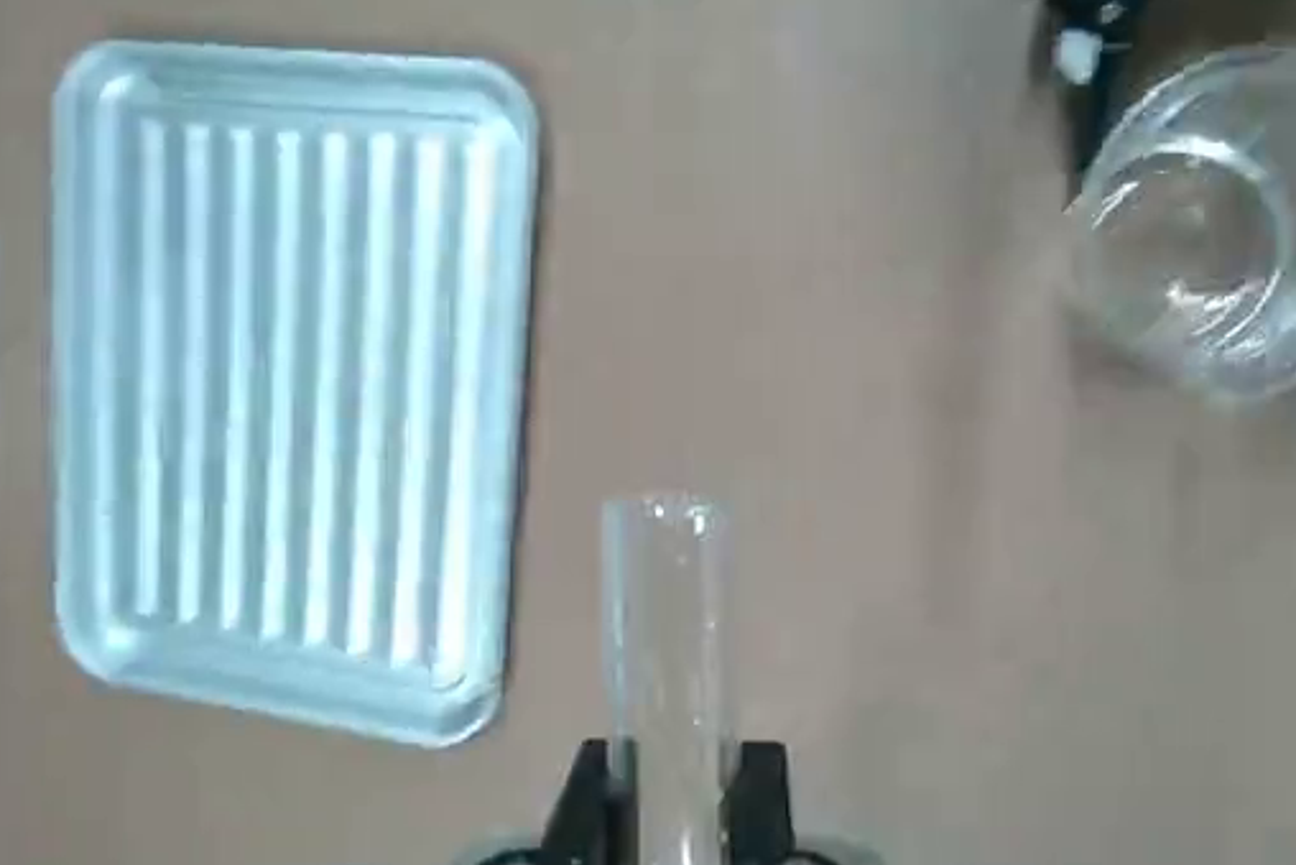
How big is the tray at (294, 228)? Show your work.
Physical size: about 25.9 cm
Opposite edges: (264, 711), (300, 51)
Size in the image = sqrt((300 - 264)^2 + (711 - 51)^2) = 661 px
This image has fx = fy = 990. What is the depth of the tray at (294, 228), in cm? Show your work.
Depth = focal length * physical size / size in the image = 990 * 25.9 / 661 = 38.8 cm
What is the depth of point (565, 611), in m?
0.384
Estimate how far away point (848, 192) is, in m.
0.344
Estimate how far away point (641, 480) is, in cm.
37.1
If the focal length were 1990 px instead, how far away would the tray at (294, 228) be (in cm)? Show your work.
Depth = focal length * physical size / size in the image = 1990 * 25.9 / 661 = 78.0 cm
